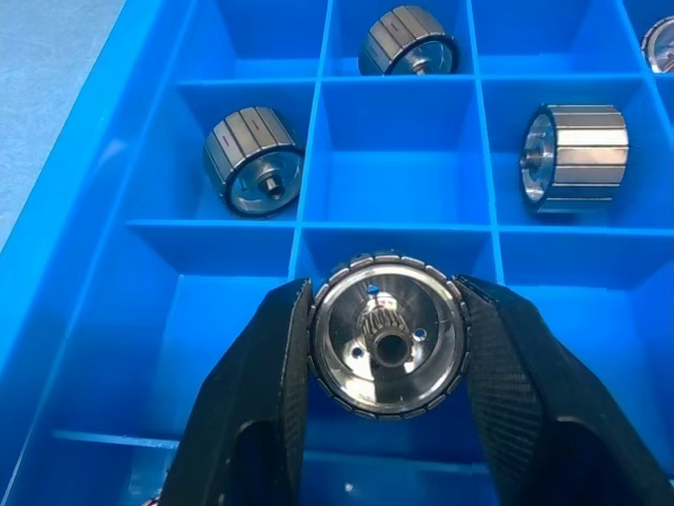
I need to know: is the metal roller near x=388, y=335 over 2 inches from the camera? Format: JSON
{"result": true}
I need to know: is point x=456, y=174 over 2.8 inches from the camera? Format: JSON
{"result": true}
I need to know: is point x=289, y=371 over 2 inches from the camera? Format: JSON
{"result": true}
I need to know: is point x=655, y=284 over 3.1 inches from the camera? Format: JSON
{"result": true}
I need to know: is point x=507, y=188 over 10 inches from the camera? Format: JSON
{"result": false}
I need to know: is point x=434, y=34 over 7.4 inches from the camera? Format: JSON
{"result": false}
